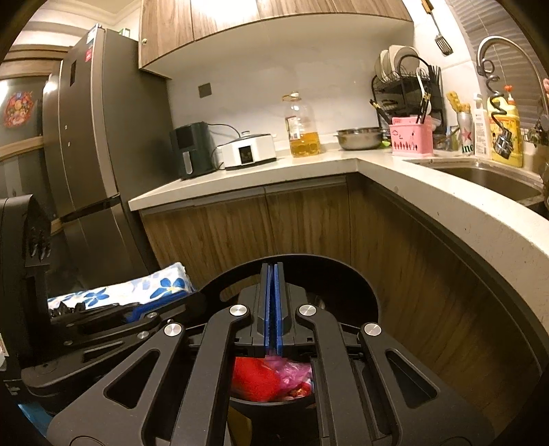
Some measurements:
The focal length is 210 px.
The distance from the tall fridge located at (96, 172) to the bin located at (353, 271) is 98 centimetres.
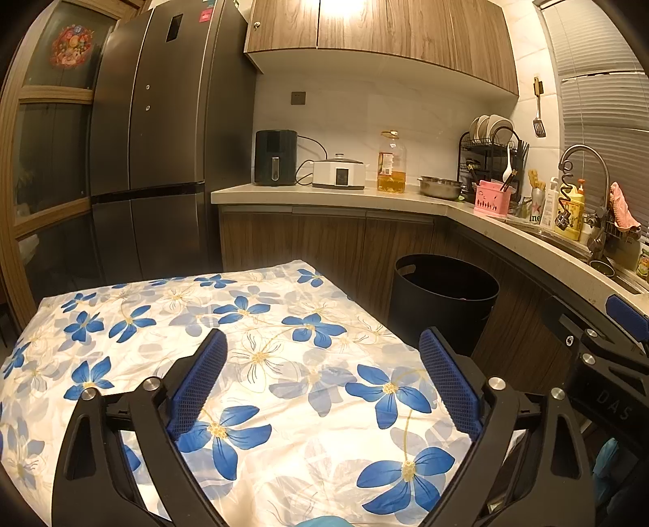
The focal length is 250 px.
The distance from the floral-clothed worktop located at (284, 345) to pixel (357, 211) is 73 centimetres.
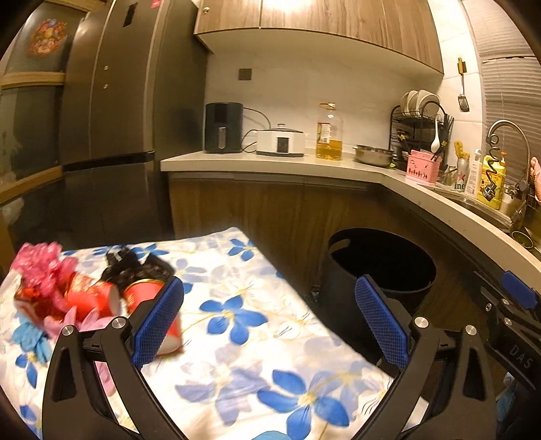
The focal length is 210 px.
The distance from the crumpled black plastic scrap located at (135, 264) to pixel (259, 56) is 143 centimetres.
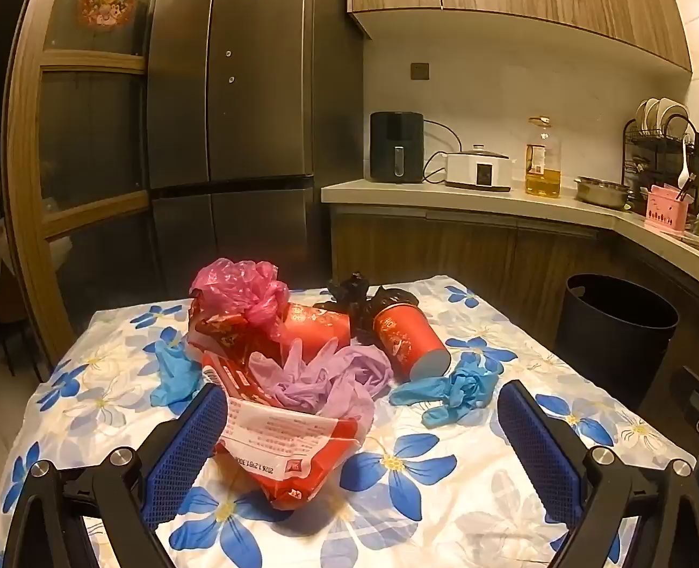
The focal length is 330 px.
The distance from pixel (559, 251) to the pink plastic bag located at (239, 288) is 99 centimetres.
